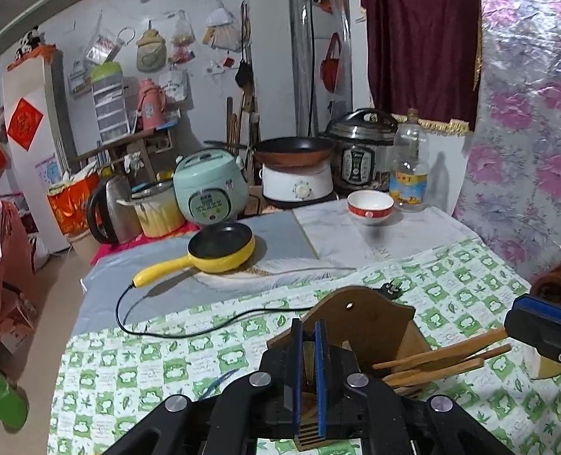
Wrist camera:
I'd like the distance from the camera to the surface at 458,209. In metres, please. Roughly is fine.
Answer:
0.66 metres.
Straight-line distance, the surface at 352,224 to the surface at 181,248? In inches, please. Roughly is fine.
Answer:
17 inches.
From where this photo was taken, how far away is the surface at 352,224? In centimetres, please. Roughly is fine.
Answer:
67 centimetres.
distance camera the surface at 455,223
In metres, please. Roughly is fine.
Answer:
0.63 metres.
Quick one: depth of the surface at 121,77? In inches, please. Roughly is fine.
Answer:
56 inches.
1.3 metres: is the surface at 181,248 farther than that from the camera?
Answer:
No.
